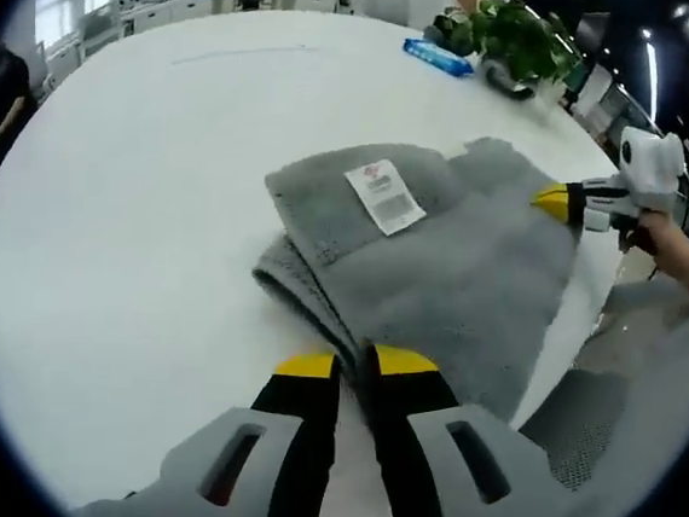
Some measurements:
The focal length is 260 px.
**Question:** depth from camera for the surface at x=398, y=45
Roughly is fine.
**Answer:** It's about 49 centimetres away.

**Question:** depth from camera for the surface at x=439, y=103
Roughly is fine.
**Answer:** It's about 31 centimetres away.

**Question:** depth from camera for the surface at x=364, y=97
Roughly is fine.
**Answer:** It's about 27 centimetres away.

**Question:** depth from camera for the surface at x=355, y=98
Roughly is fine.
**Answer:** It's about 26 centimetres away.

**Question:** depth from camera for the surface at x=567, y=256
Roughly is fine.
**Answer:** It's about 18 centimetres away.

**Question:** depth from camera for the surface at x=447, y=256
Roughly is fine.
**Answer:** It's about 14 centimetres away.

